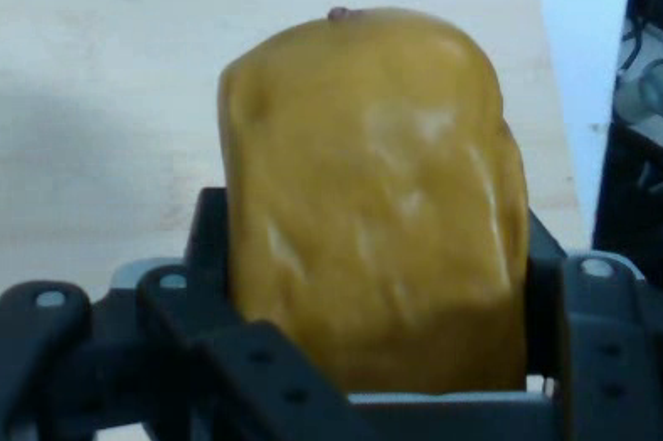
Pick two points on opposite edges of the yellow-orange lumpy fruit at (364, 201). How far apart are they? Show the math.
Real size ≈ 4.7 cm
Edges: (227, 208), (528, 194)
Size in pixels = √((528 − 227)² + (208 − 194)²) = 301 px
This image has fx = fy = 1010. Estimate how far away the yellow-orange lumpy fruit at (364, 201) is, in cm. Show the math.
Distance = focal length × real size / size in pixels = 1010 × 4.7 / 301 = 15.8 cm
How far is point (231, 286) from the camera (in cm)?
15.4
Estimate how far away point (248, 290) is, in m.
0.152
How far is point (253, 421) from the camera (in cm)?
10.7
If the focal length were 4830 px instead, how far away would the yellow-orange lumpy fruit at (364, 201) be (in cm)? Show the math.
Distance = focal length × real size / size in pixels = 4830 × 4.7 / 301 = 75.4 cm
